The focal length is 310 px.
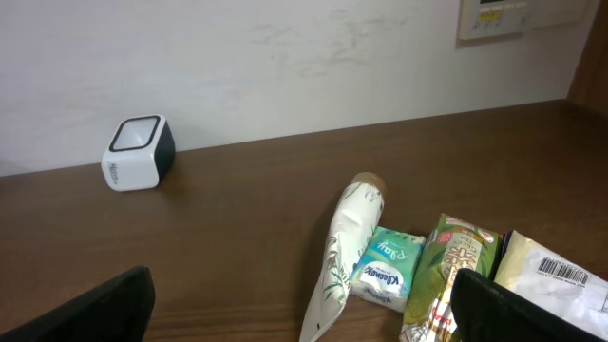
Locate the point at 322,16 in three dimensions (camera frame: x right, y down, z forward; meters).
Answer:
(0.036, -0.262, 0.525)

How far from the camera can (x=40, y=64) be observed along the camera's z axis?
0.541m

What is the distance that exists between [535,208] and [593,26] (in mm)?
439

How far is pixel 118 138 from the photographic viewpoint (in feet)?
1.725

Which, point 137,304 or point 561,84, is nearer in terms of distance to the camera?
point 137,304

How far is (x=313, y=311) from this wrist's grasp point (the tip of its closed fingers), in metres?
0.161

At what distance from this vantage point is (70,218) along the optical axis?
0.463m

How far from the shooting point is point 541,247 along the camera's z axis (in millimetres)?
232

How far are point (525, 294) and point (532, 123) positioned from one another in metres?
0.459

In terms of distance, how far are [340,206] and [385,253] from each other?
0.066 metres

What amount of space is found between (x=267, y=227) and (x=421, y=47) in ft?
1.407

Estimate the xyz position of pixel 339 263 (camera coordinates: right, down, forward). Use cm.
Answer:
(3.2, 7.9, 26.0)

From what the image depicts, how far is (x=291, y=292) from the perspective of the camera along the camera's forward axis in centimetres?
29.9

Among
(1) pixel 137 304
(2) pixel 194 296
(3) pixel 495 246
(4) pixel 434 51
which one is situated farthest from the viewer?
(4) pixel 434 51

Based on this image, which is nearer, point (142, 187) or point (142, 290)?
point (142, 290)

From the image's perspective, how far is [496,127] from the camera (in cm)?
54.9

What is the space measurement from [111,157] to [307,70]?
0.364 m

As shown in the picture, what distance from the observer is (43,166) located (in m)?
0.638

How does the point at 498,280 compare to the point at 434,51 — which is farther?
the point at 434,51

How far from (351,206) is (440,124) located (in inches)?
14.37

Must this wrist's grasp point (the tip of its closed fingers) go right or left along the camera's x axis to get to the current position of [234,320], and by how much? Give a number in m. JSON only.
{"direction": "left", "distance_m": 0.061}

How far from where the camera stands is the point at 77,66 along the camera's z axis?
54.4 cm

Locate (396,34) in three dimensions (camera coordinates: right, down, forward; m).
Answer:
(0.169, -0.240, 0.545)

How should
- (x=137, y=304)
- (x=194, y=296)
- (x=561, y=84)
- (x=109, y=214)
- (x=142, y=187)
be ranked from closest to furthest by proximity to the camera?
(x=137, y=304) < (x=194, y=296) < (x=109, y=214) < (x=142, y=187) < (x=561, y=84)

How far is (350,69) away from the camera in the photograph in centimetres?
57.2

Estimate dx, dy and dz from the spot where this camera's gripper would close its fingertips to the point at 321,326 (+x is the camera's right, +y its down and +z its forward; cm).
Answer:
(1.5, 7.6, 12.3)

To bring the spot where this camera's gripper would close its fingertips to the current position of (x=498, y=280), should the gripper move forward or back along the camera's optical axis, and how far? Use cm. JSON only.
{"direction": "forward", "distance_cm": 13.1}
